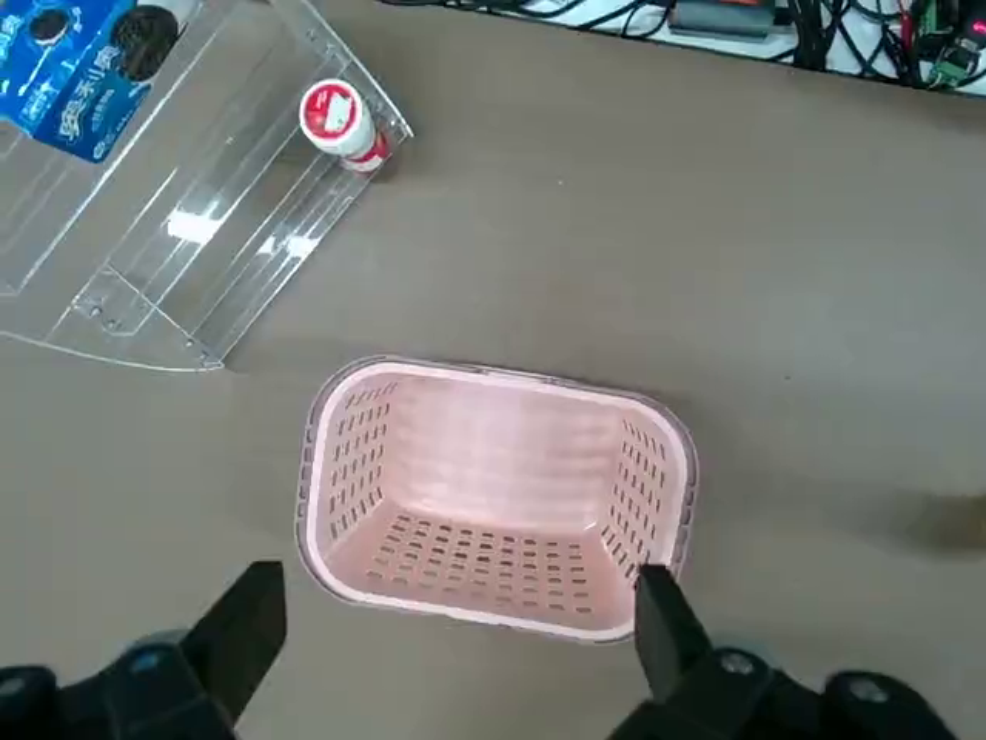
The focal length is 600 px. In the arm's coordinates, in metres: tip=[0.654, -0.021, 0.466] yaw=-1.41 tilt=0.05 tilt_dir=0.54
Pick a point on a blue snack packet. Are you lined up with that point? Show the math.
Blue snack packet: pixel (79, 70)
Where the gripper would land: (503, 391)
Error right in the image ≈ -0.247 m
Error up in the image ≈ 0.221 m
Image right, in the arm's axes = (cos(yaw), sin(yaw)) = (cos(-1.41), sin(-1.41)) = (0.160, -0.987)
Image up, in the arm's axes = (-sin(yaw), cos(yaw)) = (0.987, 0.160)
Move = error right × image right + error up × image up = -0.247 × (0.160, -0.987) + 0.221 × (0.987, 0.160) = (0.179, 0.279) m
New position = tip + move = (0.654, -0.021) + (0.179, 0.279) = (0.833, 0.258) m
Length of the move = √(0.179² + 0.279²) = 0.331 m
Lined up (within 0.02 m)? 0.331 ≥ 0.02, so no
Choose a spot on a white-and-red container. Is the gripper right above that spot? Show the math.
White-and-red container: pixel (344, 128)
Where the gripper would land: (503, 391)
Error right in the image ≈ -0.125 m
Error up in the image ≈ 0.228 m
Image right, in the arm's axes = (cos(yaw), sin(yaw)) = (cos(-1.41), sin(-1.41)) = (0.160, -0.987)
Image up, in the arm's axes = (-sin(yaw), cos(yaw)) = (0.987, 0.160)
Move = error right × image right + error up × image up = -0.125 × (0.160, -0.987) + 0.228 × (0.987, 0.160) = (0.205, 0.160) m
New position = tip + move = (0.654, -0.021) + (0.205, 0.160) = (0.859, 0.139) m
Length of the move = √(0.205² + 0.160²) = 0.260 m
Lined up (within 0.02 m)? 0.260 ≥ 0.02, so no
